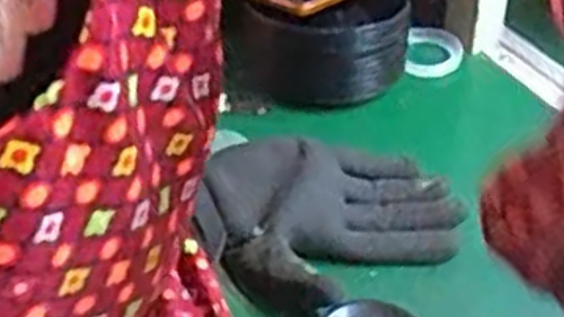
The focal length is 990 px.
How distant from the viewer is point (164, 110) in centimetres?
24.9

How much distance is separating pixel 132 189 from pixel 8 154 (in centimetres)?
4.0

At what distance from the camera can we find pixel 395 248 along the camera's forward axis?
24.03 inches

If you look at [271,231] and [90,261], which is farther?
[271,231]

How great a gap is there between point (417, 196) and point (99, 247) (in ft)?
1.36

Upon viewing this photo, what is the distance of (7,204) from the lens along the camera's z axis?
213mm

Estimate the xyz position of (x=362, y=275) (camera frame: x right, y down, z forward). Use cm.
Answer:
(4.7, 6.9, 58.6)

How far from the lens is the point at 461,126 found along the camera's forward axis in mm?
813

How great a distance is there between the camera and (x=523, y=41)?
0.80m

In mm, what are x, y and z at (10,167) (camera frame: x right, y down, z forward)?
(-56, 2, 209)

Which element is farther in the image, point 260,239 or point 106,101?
point 260,239

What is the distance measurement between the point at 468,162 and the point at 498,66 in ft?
0.28

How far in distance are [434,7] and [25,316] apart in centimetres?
66.2

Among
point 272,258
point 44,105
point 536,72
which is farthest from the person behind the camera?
point 536,72

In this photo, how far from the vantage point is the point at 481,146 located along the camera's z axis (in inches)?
31.83

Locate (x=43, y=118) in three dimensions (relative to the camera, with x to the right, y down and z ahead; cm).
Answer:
(-4.9, -0.8, 20.8)

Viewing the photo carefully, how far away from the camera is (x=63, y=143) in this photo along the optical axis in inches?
8.46

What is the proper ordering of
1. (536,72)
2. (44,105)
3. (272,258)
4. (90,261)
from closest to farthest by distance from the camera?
(44,105)
(90,261)
(272,258)
(536,72)

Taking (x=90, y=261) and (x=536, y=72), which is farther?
(x=536, y=72)

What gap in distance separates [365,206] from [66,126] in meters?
0.43

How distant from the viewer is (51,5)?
8.77 inches

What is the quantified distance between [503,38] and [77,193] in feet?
2.06

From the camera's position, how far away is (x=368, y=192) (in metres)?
0.64
